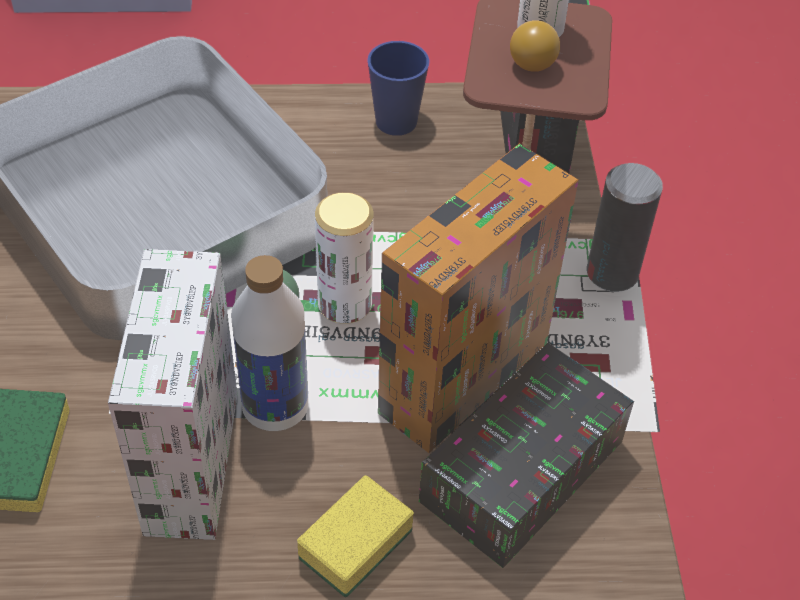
Input: What is the distance between the camera and the surface at x=156, y=206 (metres)? Just the number.
Output: 1.3
Input: Which one is deeper in the image, the box at x=176, y=393 or the cup at x=397, y=94?
Output: cup
Input: Which lies at the greater depth: the can at x=623, y=226 or the surface at x=22, y=80?
Output: surface at x=22, y=80
Input: how far away is the surface at x=398, y=324 from the camera in this shot
[metres] Just the number.
Output: 1.0
Input: I'm checking: the surface at x=789, y=571 further than 1 m from the camera? (yes/no)
Output: yes
Input: How far is the box at x=176, y=393 to the can at x=623, y=226 (metres)? Just the number.
Output: 0.5
